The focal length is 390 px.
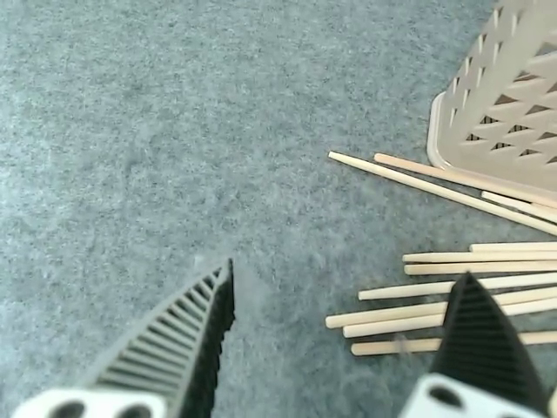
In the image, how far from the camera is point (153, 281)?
0.193 meters

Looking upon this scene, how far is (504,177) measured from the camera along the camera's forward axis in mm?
217

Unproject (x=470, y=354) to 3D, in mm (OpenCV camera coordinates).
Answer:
(42, 31, 86)

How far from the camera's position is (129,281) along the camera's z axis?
193 mm

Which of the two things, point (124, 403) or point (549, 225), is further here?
point (549, 225)

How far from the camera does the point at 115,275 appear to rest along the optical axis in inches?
7.64

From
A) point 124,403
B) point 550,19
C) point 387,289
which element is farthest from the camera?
point 387,289

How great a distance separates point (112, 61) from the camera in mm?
242

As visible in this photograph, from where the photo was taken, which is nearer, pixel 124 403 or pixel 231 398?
pixel 124 403

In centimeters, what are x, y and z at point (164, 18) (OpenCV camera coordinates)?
(-7.3, -12.6, 25.6)

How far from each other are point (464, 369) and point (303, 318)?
0.357 feet

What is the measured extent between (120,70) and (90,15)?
5.3 cm

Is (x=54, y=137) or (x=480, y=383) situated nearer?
(x=480, y=383)

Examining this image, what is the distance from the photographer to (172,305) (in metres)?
0.101

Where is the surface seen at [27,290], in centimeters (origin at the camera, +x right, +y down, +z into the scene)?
(-12.2, 3.8, 19.1)

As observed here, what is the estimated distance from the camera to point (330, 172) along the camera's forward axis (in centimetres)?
21.4

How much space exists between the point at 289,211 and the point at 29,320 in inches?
5.34

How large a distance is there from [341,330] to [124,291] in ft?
0.348

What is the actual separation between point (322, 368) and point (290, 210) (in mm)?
78

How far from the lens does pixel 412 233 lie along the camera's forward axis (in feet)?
0.662

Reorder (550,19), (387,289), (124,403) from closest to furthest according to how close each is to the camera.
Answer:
(124,403) < (550,19) < (387,289)

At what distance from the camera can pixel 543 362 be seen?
0.179m

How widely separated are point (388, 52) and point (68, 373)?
9.75 inches
